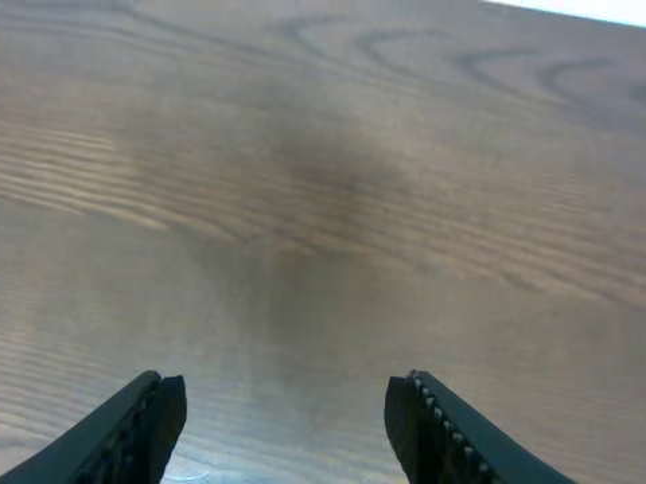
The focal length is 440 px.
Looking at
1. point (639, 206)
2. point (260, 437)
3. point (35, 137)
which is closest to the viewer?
point (260, 437)

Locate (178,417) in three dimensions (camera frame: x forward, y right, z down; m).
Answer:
(0.090, -0.031, 0.037)

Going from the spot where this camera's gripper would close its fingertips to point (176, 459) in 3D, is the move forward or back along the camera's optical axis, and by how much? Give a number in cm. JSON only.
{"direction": "forward", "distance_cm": 22.5}

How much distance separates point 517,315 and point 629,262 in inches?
5.08

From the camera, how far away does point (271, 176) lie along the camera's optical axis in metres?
0.414

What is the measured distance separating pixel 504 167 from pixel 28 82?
0.485m

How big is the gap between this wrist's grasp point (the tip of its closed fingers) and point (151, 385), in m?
0.029

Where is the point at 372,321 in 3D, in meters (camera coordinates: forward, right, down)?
(0.378, 0.041, 0.068)

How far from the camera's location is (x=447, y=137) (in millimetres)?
456

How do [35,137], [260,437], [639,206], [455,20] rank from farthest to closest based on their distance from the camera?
[455,20] > [639,206] > [35,137] > [260,437]

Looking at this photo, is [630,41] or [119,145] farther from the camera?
[630,41]

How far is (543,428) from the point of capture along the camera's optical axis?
367mm

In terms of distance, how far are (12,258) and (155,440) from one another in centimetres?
37.0

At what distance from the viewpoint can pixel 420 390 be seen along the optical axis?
8.4 cm

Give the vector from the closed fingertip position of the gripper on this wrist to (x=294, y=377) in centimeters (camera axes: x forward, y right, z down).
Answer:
(25.8, -1.5, 7.6)

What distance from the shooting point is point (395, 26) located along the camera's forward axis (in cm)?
50.0

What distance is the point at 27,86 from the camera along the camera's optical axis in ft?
1.355

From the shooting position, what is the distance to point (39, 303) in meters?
0.343

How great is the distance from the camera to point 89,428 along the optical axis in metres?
0.064

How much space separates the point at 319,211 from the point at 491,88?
0.244m

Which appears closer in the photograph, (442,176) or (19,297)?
(19,297)

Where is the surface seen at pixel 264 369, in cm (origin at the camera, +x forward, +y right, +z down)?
(35.2, -4.8, 10.3)

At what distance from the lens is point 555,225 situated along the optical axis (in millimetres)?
436

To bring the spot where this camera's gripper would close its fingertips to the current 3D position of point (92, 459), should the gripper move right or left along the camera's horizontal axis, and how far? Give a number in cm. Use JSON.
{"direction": "left", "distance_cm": 2.3}

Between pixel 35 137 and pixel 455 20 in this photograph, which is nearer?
pixel 35 137

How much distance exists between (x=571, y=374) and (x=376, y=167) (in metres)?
0.249

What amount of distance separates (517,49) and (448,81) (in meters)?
0.100
